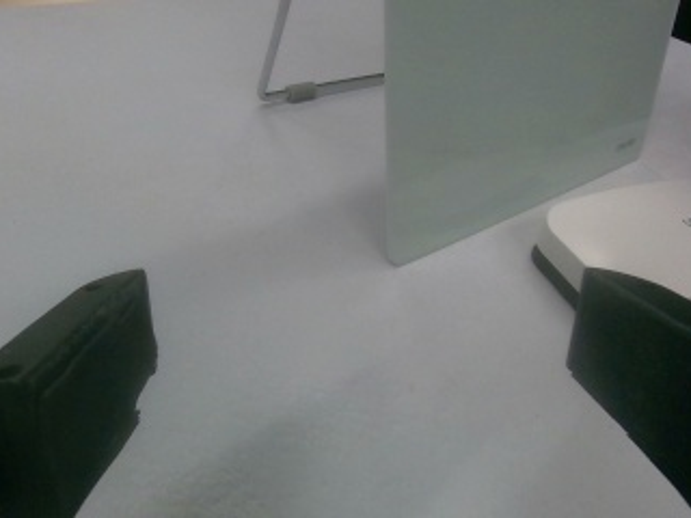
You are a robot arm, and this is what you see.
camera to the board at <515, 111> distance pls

0.211 m

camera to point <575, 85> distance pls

0.234 m

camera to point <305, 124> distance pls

0.279 m

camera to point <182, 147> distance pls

0.239 m

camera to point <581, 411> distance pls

0.168 m

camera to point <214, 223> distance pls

0.204 m

